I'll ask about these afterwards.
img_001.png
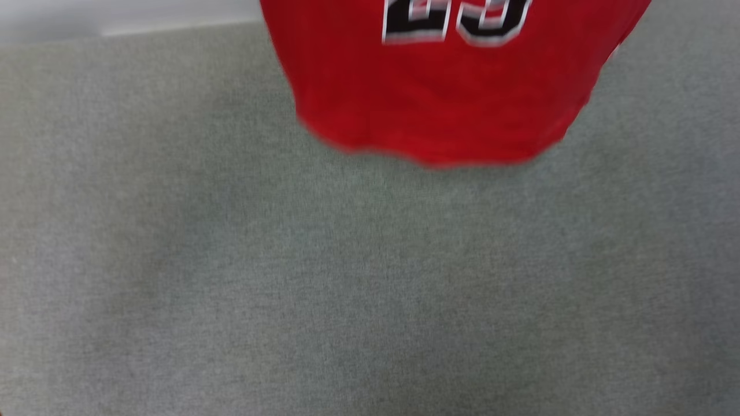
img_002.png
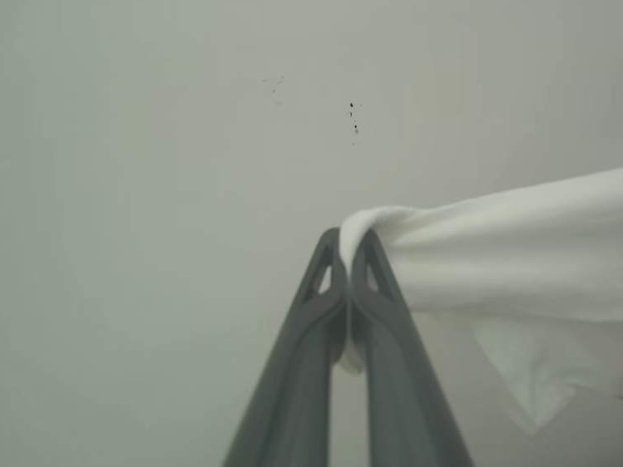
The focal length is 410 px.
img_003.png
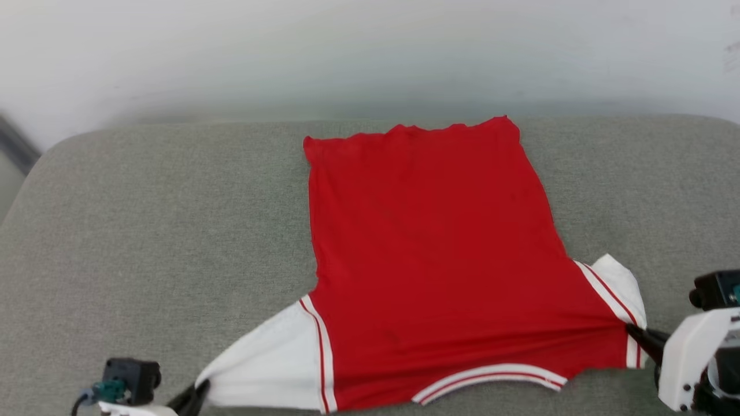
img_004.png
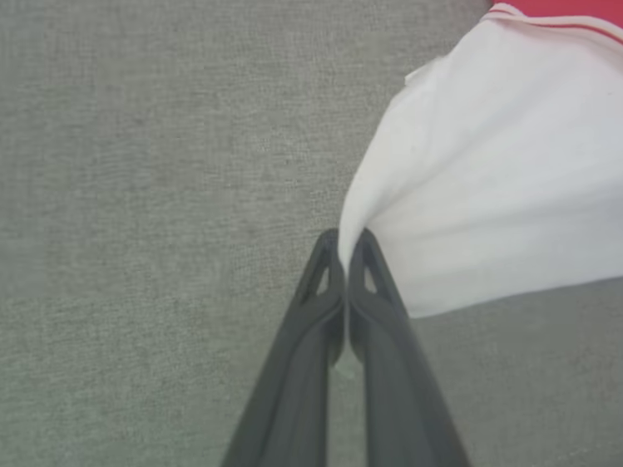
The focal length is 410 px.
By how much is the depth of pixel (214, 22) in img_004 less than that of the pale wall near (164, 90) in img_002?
9.8in.

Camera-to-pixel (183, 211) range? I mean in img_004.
6.9in.

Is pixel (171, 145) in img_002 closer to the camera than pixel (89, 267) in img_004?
No.

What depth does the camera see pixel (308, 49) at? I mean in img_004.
7.6in.

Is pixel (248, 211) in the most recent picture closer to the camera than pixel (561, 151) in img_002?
Yes.

